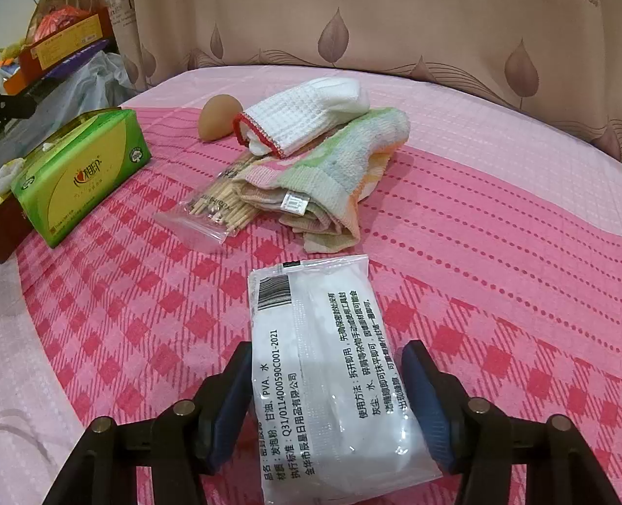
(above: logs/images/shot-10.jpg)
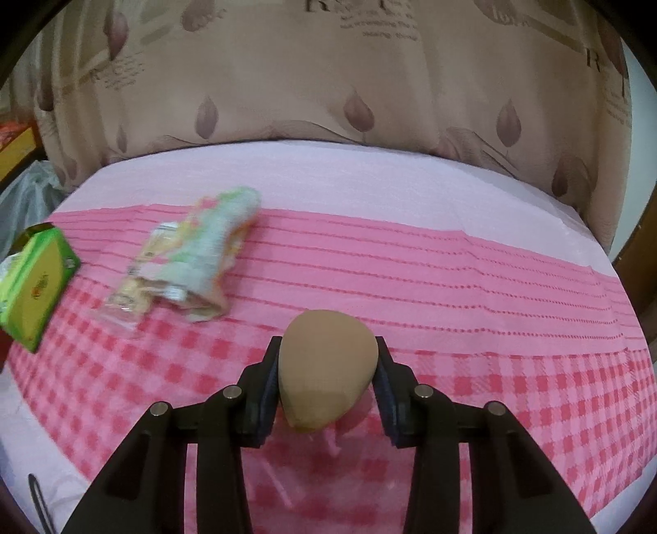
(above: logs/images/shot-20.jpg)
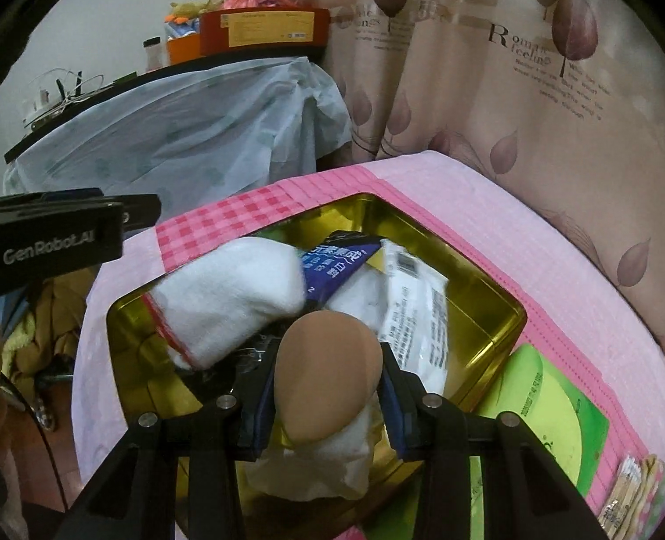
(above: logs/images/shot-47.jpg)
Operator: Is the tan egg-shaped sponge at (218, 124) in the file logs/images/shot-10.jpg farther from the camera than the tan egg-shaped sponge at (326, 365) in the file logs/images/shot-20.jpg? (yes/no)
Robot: yes
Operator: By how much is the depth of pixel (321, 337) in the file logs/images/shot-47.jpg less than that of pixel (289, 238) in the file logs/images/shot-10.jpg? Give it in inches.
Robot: 2.6 inches
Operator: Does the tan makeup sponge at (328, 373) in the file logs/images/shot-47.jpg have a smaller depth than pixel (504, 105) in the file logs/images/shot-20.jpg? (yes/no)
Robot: yes
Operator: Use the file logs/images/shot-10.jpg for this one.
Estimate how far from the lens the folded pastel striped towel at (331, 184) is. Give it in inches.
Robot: 5.4 inches
